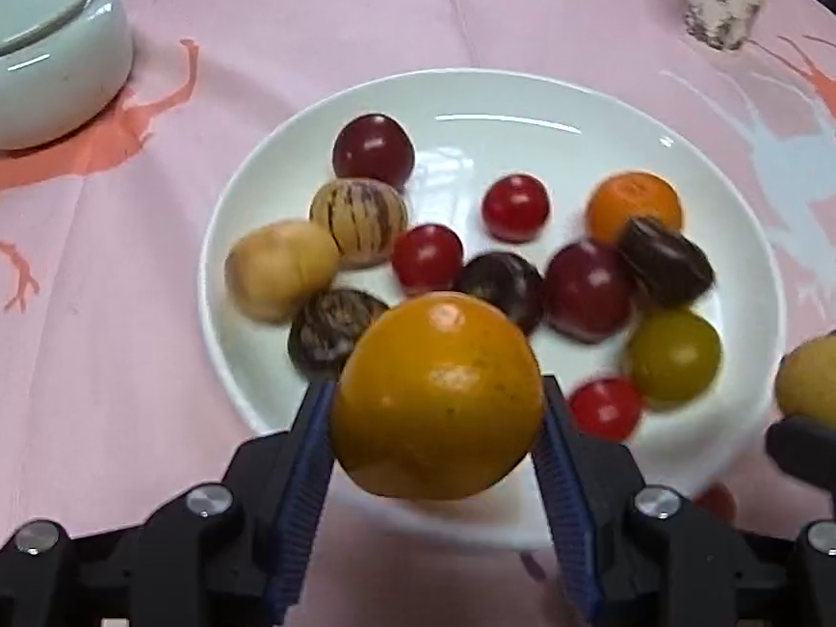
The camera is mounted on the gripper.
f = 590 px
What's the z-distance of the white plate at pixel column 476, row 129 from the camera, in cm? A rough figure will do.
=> 32
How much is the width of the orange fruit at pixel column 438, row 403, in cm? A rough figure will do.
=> 4
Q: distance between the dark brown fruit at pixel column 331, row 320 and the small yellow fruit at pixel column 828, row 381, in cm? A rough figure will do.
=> 17
